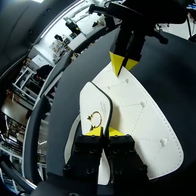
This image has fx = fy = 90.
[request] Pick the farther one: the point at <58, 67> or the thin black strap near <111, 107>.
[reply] The point at <58, 67>, I'd say.
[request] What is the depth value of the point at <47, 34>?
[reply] It's 3.55 metres away.
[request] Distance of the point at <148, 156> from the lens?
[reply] Somewhere near 0.06 metres.
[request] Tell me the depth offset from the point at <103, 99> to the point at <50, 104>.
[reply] 0.95 metres farther.
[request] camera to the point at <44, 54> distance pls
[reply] It's roughly 4.32 metres from the lens.
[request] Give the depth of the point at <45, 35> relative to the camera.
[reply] I'd estimate 3.58 metres.
